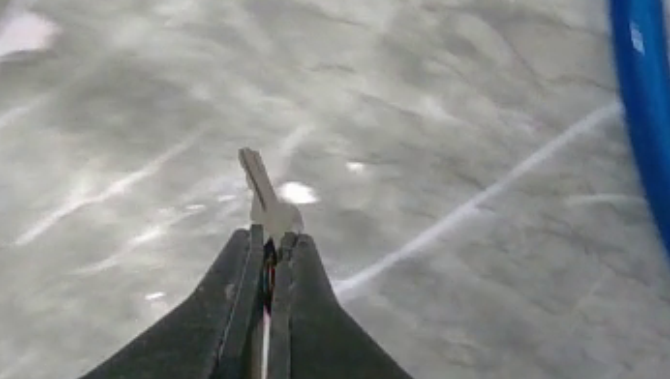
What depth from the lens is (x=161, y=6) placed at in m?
0.203

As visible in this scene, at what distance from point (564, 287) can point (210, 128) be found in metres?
0.094

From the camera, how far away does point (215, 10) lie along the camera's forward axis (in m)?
0.202

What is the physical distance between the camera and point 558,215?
202mm

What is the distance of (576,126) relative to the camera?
0.650 feet

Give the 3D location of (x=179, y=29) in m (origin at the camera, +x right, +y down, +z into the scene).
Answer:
(-0.038, -0.039, 0.203)

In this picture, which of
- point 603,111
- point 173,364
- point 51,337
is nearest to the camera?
point 173,364

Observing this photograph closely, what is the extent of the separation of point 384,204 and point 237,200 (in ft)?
0.119

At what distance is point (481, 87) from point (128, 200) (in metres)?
0.092

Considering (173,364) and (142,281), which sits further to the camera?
(142,281)

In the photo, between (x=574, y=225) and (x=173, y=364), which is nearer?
(x=173, y=364)

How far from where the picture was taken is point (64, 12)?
8.09 inches

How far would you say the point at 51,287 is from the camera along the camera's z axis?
21.7 centimetres

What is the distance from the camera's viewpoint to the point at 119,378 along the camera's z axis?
0.270 ft

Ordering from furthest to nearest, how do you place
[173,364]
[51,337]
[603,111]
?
[51,337] > [603,111] > [173,364]

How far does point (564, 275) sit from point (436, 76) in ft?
0.186

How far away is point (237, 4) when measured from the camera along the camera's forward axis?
0.201 meters

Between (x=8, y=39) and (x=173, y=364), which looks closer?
(x=173, y=364)

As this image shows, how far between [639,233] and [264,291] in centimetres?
11.8

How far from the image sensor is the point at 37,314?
0.219 metres

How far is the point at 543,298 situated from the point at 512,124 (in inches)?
1.68

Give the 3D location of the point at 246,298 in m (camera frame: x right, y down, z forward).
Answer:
(-0.011, 0.014, 0.109)

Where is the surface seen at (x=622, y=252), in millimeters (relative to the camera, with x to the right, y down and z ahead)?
(68, 15, 202)
